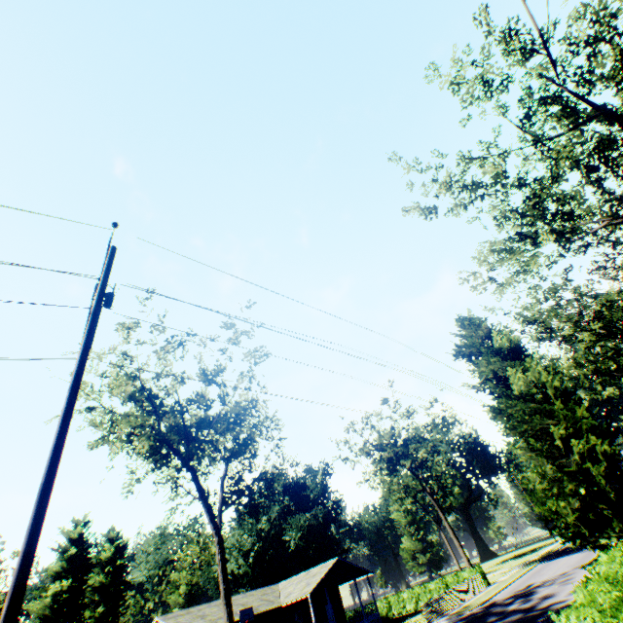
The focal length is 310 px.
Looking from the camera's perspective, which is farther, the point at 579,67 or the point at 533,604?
the point at 533,604

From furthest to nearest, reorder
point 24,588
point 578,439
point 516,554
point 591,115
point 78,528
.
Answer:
point 516,554 > point 78,528 > point 578,439 > point 591,115 > point 24,588

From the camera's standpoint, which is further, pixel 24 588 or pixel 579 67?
pixel 579 67

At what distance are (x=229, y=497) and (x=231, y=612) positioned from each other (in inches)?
296

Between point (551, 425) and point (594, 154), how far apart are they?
45.1ft

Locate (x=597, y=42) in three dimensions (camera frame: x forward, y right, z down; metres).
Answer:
(12.43, 11.40, -10.74)

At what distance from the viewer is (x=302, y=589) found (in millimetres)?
32781

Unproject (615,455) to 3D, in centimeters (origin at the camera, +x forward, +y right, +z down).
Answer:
(1573, 1537, 725)

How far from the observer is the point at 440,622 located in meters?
23.6

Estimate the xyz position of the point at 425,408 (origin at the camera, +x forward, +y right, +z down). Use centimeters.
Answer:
(4256, 1563, 1323)

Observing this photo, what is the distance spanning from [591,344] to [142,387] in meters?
47.9

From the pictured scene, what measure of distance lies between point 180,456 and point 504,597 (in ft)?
90.3

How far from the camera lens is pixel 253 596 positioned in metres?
35.1

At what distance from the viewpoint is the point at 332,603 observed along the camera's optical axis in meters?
37.7

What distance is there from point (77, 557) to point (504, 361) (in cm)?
6731

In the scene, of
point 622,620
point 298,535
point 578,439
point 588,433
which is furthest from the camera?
point 298,535

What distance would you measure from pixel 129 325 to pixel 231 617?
17.9 meters

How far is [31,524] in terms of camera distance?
4.25 metres

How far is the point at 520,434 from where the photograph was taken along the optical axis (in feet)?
60.9

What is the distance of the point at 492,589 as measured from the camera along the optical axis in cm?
2988

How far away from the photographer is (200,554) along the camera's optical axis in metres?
64.2

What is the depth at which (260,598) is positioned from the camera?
1355 inches

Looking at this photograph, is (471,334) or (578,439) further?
(471,334)
